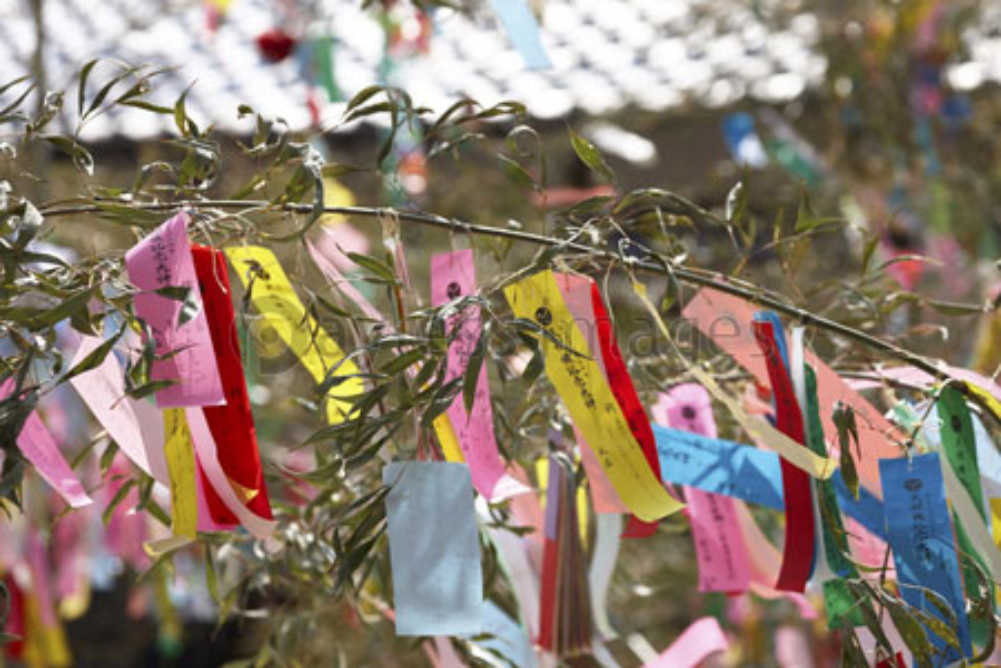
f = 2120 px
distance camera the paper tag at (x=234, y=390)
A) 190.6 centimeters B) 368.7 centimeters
A
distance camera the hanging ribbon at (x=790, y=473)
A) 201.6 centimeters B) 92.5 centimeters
A
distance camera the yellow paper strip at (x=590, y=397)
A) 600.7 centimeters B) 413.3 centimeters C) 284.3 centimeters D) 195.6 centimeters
D
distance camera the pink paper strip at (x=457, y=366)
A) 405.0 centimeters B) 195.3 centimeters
B
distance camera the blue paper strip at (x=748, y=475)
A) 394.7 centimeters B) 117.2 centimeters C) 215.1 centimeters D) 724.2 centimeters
C
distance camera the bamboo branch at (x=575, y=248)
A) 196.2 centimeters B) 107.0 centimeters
A
